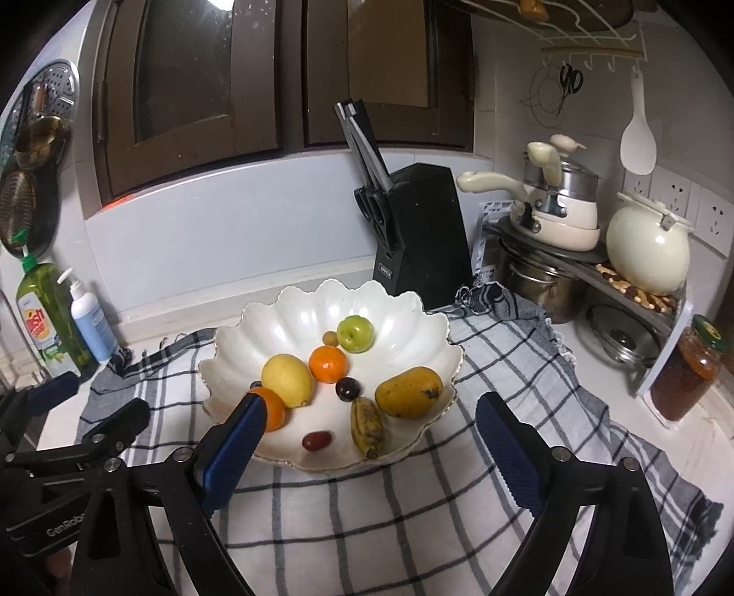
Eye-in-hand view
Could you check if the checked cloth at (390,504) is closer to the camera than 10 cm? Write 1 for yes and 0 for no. 0
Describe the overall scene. A kitchen counter is covered with a white and dark checked cloth, on which sits a scalloped white bowl holding assorted fruit. A black knife block stands behind it, with bottles on the left and pots on a rack to the right. Dark robot gripper parts reach in from the bottom of the view.
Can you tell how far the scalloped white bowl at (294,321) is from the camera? 38.8 cm
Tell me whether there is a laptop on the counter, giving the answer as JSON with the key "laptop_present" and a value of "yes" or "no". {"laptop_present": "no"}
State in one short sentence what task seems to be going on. The robot seems to be about to pick up or sort the fruit.
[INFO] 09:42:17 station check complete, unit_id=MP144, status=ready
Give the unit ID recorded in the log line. MP144
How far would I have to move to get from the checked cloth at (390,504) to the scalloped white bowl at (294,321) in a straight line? 26.9 cm
